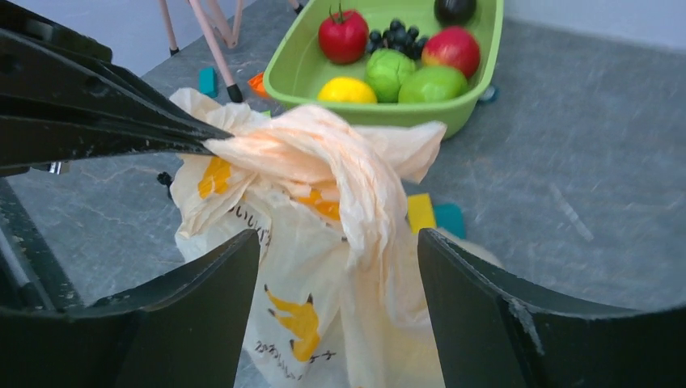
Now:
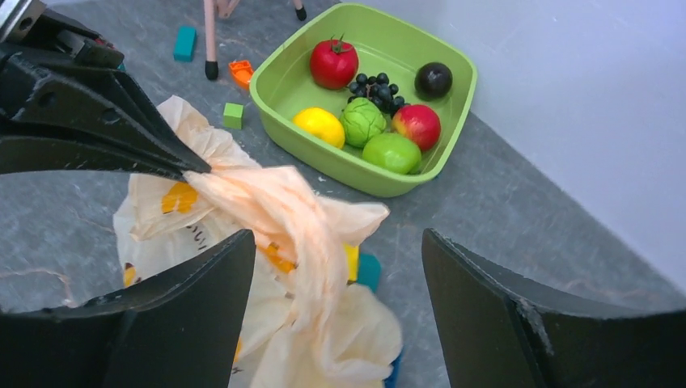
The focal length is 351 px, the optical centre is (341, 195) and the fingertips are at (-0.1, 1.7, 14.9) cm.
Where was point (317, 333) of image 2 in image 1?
[378, 265]
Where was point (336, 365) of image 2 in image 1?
[408, 315]
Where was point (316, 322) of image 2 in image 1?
[376, 250]
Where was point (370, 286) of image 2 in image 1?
[454, 233]
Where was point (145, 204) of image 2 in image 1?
[185, 198]
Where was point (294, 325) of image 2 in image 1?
[350, 259]
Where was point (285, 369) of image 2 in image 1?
[358, 321]
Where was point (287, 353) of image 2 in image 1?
[353, 302]
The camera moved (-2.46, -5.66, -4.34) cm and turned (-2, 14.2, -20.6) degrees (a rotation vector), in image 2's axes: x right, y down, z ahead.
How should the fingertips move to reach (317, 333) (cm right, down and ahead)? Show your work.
Match in image 1: (378, 265)
Lens distortion: small
Corrected for the turn = (378, 265) rotated by (2, -14.2, 20.6) degrees = (267, 246)
Parallax in y = 246 - 333 = -87 px
Pixels from centre = 246 - 195 = 51 px
Depth = (focal length * move down - pixels from centre * move ahead) / parallax = (351 * (-5.66) - 51 * (-4.34)) / (-87) = (-1986.66 - (-221.34)) / (-87) = -1765.32 / (-87) = 20.3 cm
Right of the camera = (x - centre x) * depth / focal length = (317 - 341) * 20.3 / 351 = -1.4 cm
Down from the camera = (y - centre y) * depth / focal length = (333 - 195) * 20.3 / 351 = 8.0 cm
Offset = (right, down, depth) - fingertips = (-1.4, 8.0, 20.3) - (-0.1, 1.7, 14.9) = (-1.3, 6.3, 5.4) cm
Between the fingers? no
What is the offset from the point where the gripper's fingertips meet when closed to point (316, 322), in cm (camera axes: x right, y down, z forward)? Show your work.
Match in image 1: (376, 250)
Lens distortion: small
Corrected for the turn = (376, 250) rotated by (2, -14.2, 20.6) degrees = (271, 232)
Parallax in y = 232 - 322 = -90 px
Pixels from centre = 232 - 195 = 37 px
Depth = (focal length * move down - pixels from centre * move ahead) / parallax = (351 * (-5.66) - 37 * (-4.34)) / (-90) = (-1986.66 - (-160.58)) / (-90) = -1826.08 / (-90) = 20.3 cm
Right of the camera = (x - centre x) * depth / focal length = (316 - 341) * 20.3 / 351 = -1.4 cm
Down from the camera = (y - centre y) * depth / focal length = (322 - 195) * 20.3 / 351 = 7.3 cm
Offset = (right, down, depth) - fingertips = (-1.4, 7.3, 20.3) - (-0.1, 1.7, 14.9) = (-1.3, 5.6, 5.4) cm
Between the fingers? no
